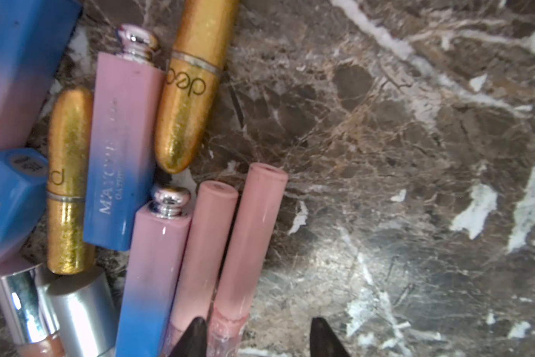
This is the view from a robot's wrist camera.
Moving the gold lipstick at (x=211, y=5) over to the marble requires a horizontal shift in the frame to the right.
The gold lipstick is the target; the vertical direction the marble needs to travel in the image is up.
